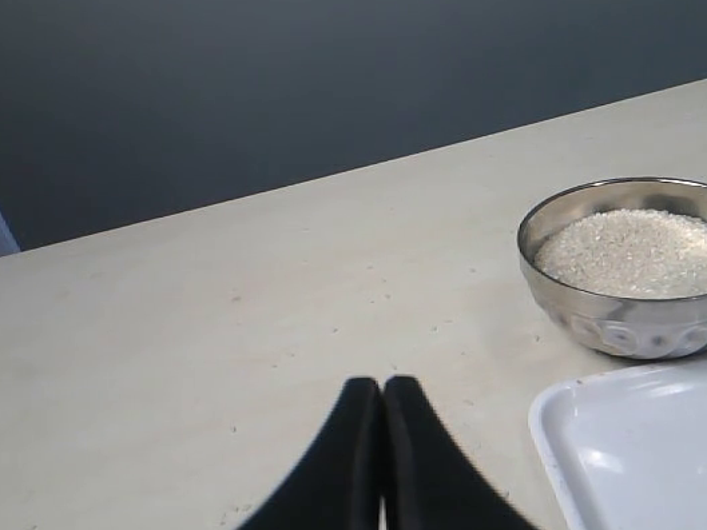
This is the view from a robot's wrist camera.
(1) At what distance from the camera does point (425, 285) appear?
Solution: About 49.8 centimetres
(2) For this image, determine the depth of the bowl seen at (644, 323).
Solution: About 35.1 centimetres
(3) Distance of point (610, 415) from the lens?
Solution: About 35.5 centimetres
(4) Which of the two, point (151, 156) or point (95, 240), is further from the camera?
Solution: Point (151, 156)
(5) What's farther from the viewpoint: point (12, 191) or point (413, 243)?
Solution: Point (12, 191)
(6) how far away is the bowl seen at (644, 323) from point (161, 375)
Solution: About 31.5 centimetres
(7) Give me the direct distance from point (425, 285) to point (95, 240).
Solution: About 36.9 centimetres
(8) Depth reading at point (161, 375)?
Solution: About 46.6 centimetres
